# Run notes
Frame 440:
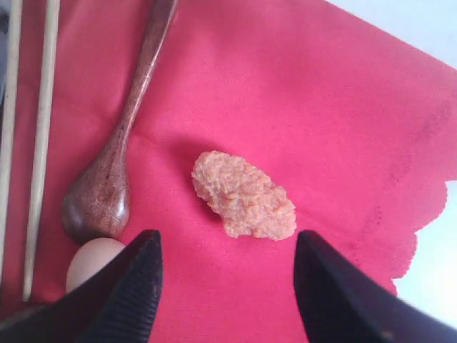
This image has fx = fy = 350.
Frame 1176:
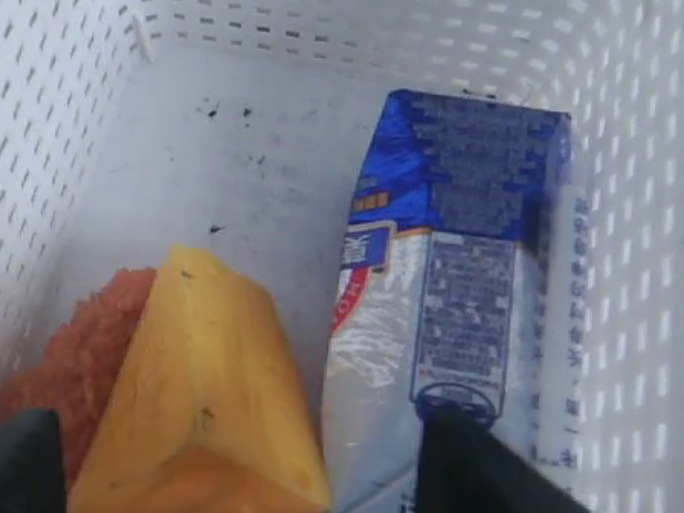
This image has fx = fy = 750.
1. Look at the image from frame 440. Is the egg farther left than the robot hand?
Yes.
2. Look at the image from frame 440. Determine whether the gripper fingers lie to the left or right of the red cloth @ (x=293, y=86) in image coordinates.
Left.
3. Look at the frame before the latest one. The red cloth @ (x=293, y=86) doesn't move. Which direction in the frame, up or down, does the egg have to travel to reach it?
Up.
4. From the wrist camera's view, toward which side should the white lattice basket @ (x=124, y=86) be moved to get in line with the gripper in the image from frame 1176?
Right.
